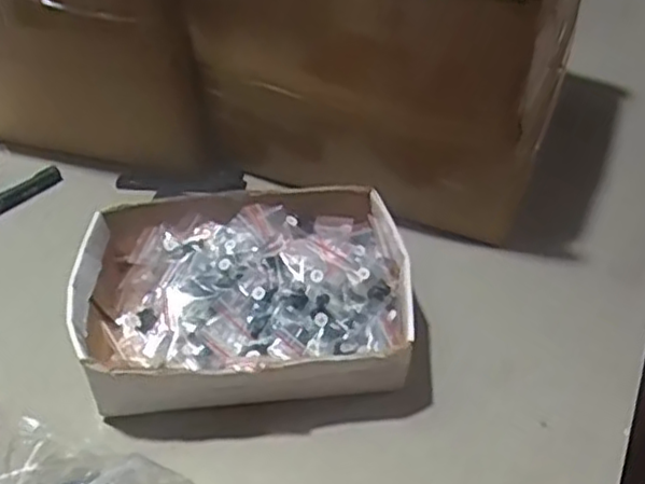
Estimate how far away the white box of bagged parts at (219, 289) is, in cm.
58.1
